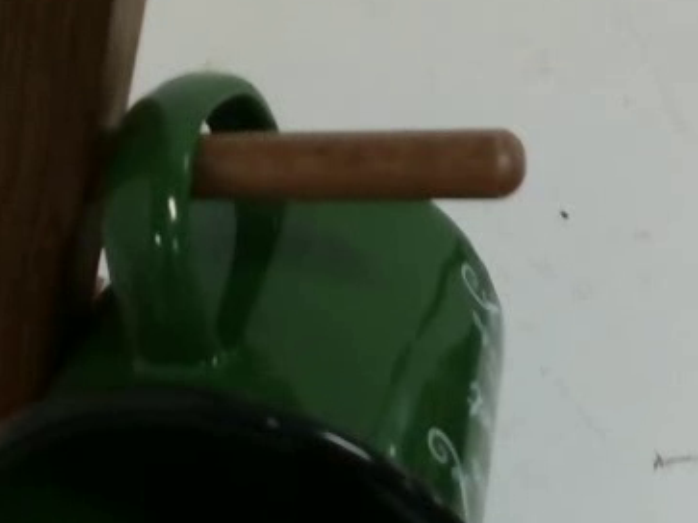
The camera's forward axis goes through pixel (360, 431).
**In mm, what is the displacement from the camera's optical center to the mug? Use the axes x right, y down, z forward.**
-6, -11, 174

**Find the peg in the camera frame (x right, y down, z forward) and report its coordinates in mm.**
0, -36, 158

